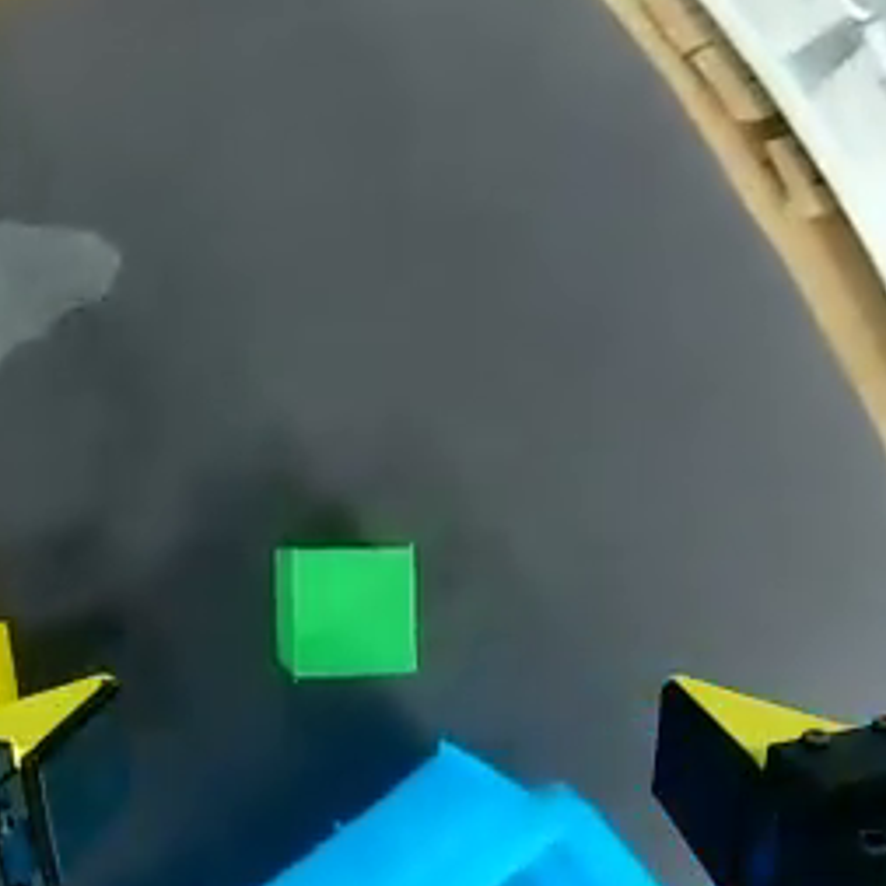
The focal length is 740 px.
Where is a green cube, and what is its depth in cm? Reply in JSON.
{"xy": [344, 597], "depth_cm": 16.3}
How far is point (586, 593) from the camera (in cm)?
21.2
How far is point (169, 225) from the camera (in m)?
0.19
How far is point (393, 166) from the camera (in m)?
0.22
